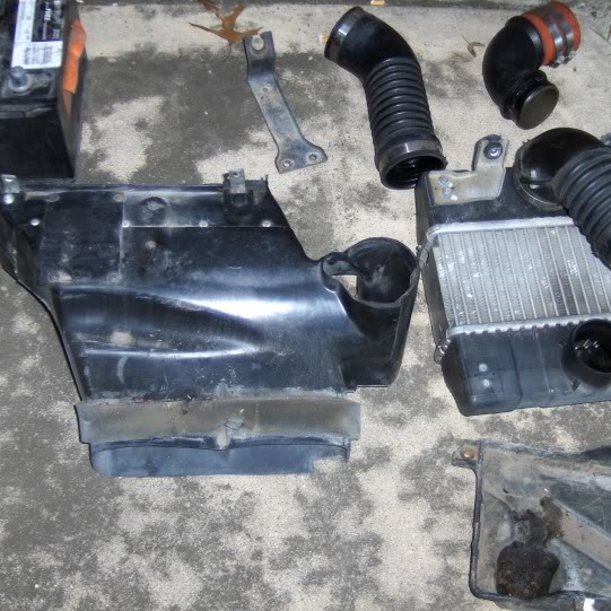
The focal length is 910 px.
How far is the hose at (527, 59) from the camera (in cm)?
133.1
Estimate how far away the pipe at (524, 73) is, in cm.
133.1
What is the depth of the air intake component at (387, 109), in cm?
128.3
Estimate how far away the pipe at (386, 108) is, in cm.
128.3
